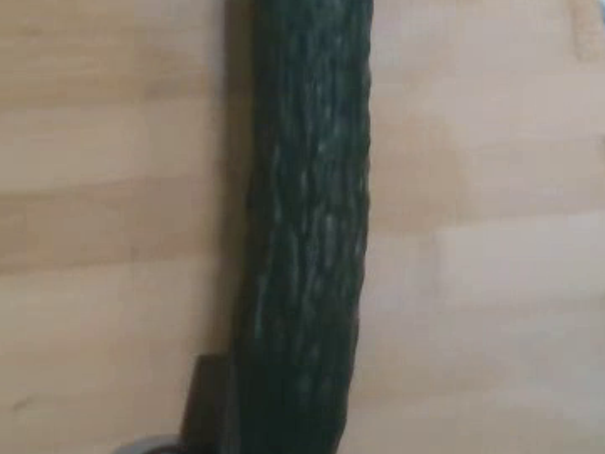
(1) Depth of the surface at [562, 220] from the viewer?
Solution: About 31.5 cm.
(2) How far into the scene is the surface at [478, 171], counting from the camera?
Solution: Its depth is about 31.3 cm.
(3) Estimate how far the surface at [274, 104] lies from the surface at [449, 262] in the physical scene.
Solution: Estimated: 7.3 cm.
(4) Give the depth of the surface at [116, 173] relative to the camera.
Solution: Somewhere near 29.1 cm.
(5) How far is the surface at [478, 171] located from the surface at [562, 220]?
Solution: Around 3.0 cm.
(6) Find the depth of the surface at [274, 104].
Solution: The surface at [274, 104] sits about 28.0 cm away.
